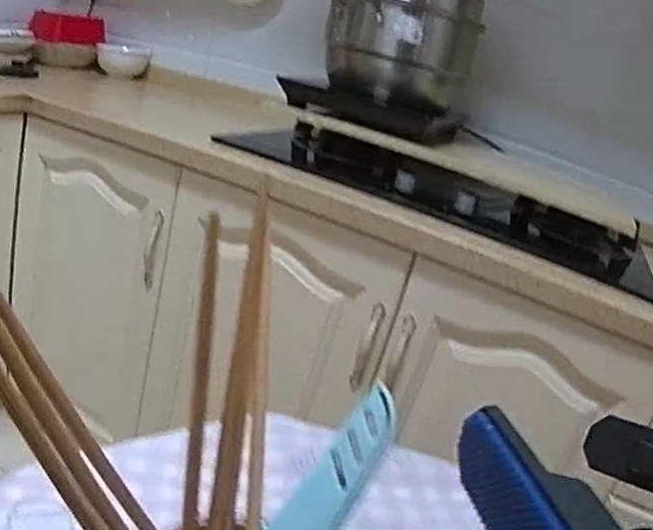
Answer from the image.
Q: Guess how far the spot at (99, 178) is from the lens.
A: About 104.0 cm from the camera.
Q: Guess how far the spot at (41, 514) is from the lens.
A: About 31.4 cm from the camera.
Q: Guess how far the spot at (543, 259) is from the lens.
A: About 82.9 cm from the camera.
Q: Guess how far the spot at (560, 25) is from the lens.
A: About 118.3 cm from the camera.
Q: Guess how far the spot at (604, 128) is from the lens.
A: About 119.9 cm from the camera.
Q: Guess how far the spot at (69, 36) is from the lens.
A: About 150.6 cm from the camera.
